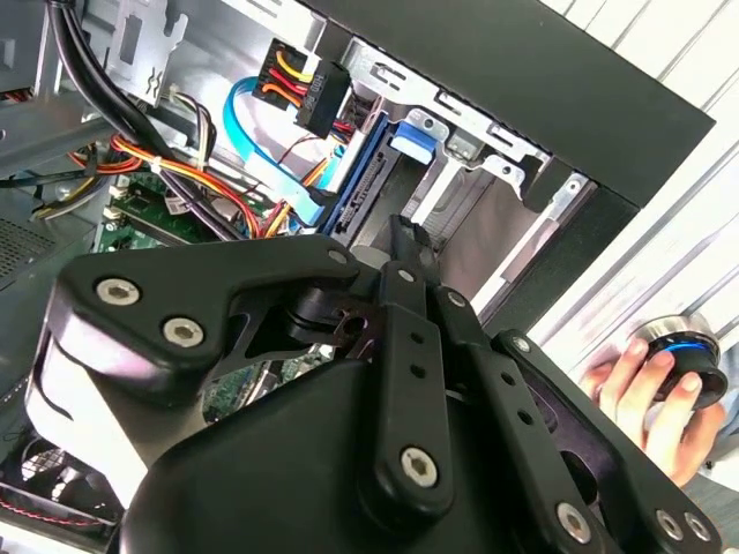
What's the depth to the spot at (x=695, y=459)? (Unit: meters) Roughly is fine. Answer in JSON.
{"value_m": 0.39}

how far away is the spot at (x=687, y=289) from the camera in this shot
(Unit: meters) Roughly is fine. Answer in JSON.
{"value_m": 0.37}

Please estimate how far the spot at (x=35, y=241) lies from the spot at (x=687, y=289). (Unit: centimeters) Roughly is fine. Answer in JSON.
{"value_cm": 51}

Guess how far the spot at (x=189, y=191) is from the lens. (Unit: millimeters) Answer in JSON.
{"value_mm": 280}

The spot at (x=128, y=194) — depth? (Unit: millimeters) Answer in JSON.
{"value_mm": 337}

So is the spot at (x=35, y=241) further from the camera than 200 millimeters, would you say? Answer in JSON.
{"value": true}

